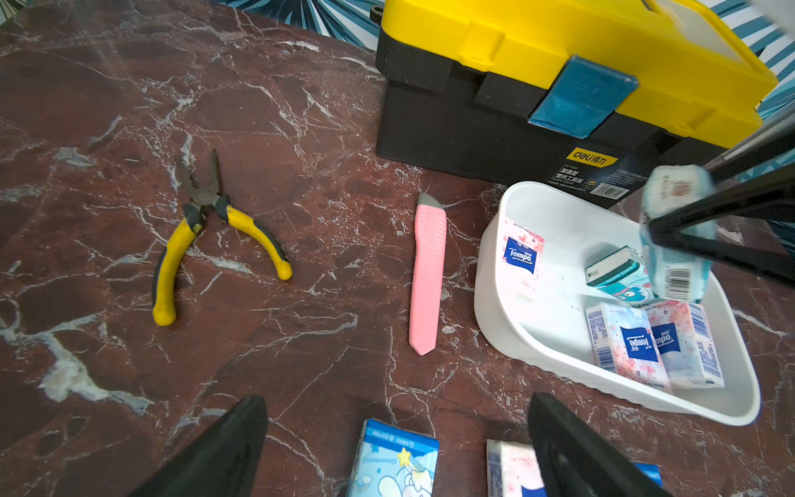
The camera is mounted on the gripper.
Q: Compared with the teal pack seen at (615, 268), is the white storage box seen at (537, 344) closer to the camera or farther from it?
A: closer
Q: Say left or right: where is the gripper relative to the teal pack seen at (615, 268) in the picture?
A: left
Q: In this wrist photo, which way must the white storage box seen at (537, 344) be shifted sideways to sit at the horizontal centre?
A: left
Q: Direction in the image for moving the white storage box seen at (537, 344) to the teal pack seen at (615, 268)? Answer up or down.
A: up
